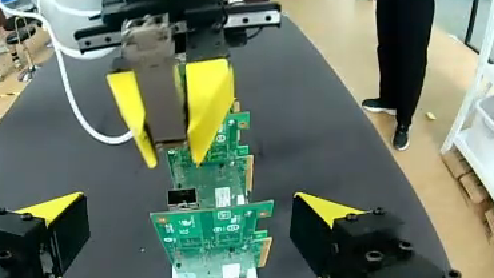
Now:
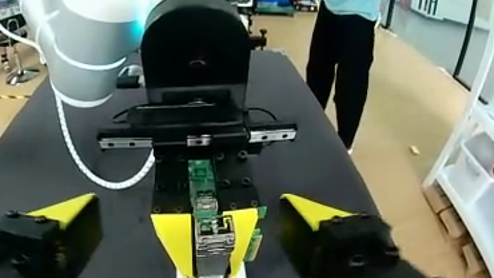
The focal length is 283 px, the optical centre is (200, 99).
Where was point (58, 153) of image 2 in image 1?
[60, 117]
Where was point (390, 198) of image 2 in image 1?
[409, 164]
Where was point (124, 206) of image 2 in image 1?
[123, 157]
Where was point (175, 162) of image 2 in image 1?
moved
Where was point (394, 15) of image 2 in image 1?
out of view
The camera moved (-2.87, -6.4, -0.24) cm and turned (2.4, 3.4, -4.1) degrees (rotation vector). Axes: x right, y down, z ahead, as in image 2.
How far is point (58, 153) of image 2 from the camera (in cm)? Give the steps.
Same point in image 1: (60, 117)
Lens distortion: too large to triangulate
Depth by eye ≈ 45.7 cm
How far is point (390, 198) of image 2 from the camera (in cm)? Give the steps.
Same point in image 1: (409, 164)
Lens distortion: too large to triangulate
Depth by eye ≈ 116.1 cm
